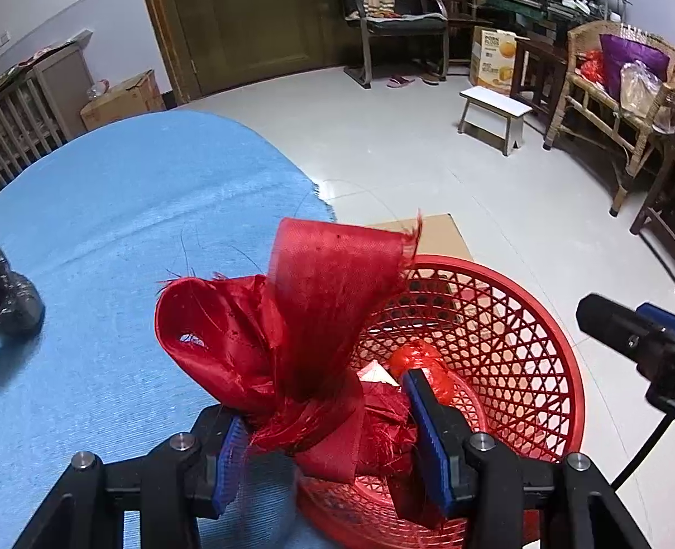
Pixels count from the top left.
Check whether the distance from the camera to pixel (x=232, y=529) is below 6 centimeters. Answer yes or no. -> No
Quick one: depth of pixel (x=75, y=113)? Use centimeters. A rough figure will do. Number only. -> 145
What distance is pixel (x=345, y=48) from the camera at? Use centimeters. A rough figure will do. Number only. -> 219
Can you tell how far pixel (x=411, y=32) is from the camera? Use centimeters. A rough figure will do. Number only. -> 157
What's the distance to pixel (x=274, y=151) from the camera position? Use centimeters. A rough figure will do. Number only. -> 33
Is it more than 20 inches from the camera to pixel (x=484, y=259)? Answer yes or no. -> Yes
